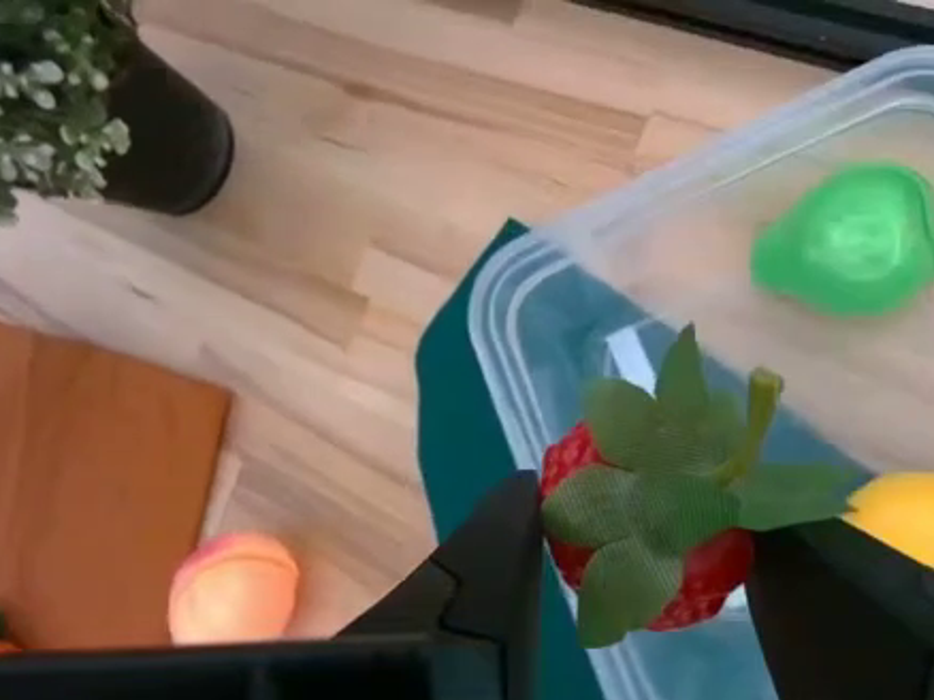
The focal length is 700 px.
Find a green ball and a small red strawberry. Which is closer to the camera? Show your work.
Green ball: at (851, 237), depth ≈ 21.5 cm
Small red strawberry: at (651, 560), depth ≈ 8.7 cm
Depths: 8.7 < 21.5
Closer: small red strawberry
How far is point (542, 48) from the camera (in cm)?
30.7
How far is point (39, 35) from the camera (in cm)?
21.0
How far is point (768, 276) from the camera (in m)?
0.246
